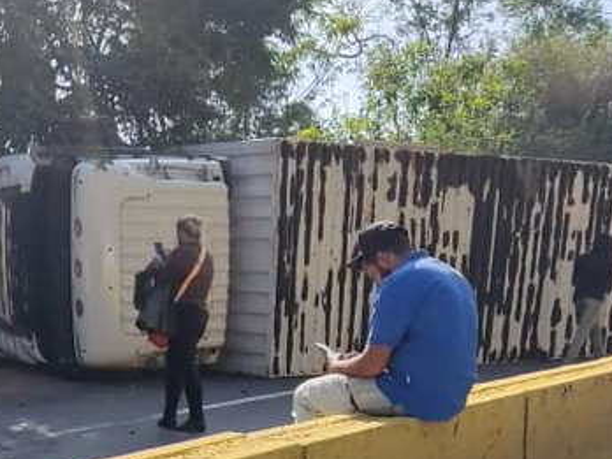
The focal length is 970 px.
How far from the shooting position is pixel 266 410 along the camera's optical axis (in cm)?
866

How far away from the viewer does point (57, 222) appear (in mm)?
9366

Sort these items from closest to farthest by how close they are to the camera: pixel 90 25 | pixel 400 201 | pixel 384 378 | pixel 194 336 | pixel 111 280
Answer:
1. pixel 384 378
2. pixel 194 336
3. pixel 111 280
4. pixel 400 201
5. pixel 90 25

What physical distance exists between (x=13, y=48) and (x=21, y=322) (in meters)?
4.61

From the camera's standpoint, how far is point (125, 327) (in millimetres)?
9170

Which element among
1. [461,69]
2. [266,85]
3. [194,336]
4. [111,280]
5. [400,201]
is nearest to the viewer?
[194,336]

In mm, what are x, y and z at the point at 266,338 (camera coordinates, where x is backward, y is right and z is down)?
(-9921, -407, 1116)

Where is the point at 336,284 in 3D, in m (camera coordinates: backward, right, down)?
(-10.38, 0.32, 0.58)

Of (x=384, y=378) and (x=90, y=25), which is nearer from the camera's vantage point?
(x=384, y=378)

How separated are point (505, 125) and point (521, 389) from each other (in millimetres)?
29657

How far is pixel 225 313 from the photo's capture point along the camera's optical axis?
10.0m

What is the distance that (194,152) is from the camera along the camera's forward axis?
10521 millimetres

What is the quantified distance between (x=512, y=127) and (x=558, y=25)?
12.5m

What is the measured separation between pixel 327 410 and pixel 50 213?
18.1 feet

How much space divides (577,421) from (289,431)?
2.11 metres

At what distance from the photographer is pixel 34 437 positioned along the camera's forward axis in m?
7.34

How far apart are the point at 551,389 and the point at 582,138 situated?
1183 inches

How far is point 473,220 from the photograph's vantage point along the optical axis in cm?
1180

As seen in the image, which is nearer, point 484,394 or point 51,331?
point 484,394

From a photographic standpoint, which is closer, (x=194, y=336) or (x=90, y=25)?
(x=194, y=336)

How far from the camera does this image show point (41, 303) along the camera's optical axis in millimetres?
9521

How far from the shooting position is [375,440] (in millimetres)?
3878

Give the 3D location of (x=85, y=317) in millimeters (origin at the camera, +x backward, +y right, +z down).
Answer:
(-9142, -2118, 846)
